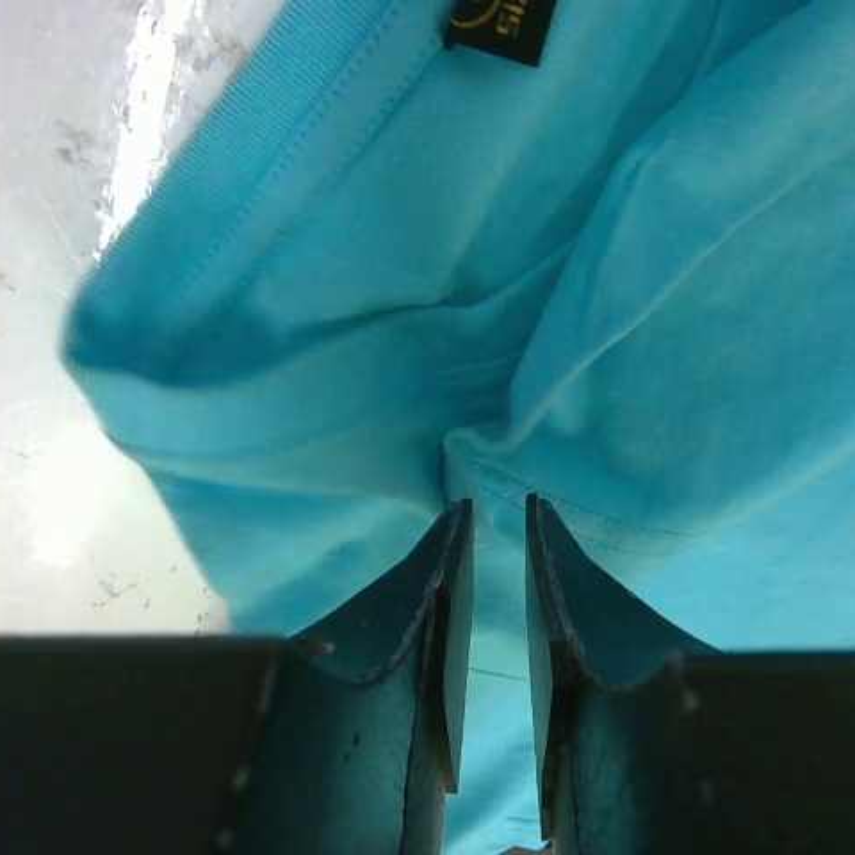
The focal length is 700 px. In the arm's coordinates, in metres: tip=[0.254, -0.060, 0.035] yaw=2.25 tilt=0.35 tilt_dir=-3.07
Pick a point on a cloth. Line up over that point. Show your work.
Cloth: at (709, 280)
Where the gripper would land: (486, 485)
Gap right in the picture ≈ 0.049 m
Gap up in the picture ≈ 0.043 m
Picture right, in the arm's axes = (cos(yaw), sin(yaw)) = (cos(2.25), sin(2.25)) = (-0.628, 0.778)
Picture up, in the arm's axes = (-sin(yaw), cos(yaw)) = (-0.778, -0.628)
Move = gap right × picture right + gap up × picture up = 0.049 × (-0.628, 0.778) + 0.043 × (-0.778, -0.628) = (-0.064, 0.011) m
New position = tip + move = (0.254, -0.060) + (-0.064, 0.011) = (0.190, -0.049) m
Length of the move = √((-0.064)² + 0.011²) = 0.065 m
Lined up already (within 0.02 m)? 0.065 ≥ 0.02, so no
